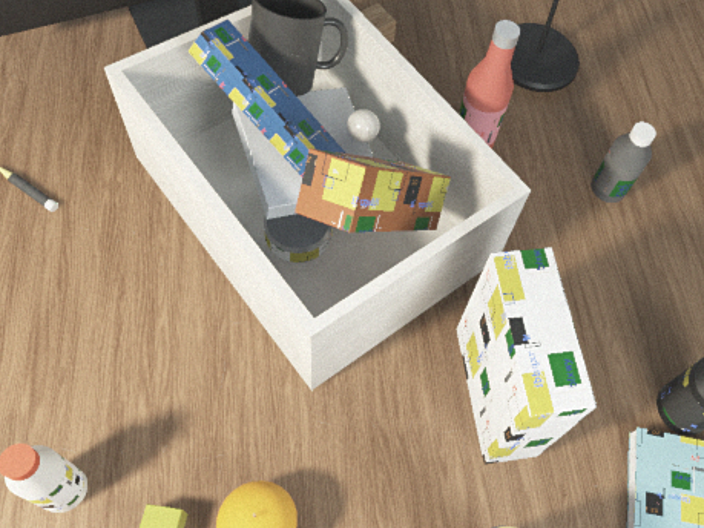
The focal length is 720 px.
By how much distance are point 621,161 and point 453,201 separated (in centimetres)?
23.2

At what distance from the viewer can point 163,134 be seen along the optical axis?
0.803 meters

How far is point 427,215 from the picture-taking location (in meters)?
0.835

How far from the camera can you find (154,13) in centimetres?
109.9

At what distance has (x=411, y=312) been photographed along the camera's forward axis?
87.1 centimetres

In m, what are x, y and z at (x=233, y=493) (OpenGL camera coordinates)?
(-0.117, -0.230, -0.742)

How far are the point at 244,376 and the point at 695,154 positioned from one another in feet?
2.426

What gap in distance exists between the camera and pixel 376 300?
2.443ft

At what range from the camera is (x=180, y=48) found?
0.867m

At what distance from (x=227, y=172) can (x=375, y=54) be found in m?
0.253

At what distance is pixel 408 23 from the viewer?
1134 millimetres

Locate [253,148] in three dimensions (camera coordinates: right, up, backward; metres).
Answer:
(-0.114, 0.137, -0.865)

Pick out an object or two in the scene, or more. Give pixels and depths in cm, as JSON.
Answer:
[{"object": "mug", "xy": [290, 36], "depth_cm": 84.3}]

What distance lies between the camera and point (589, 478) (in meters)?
0.815
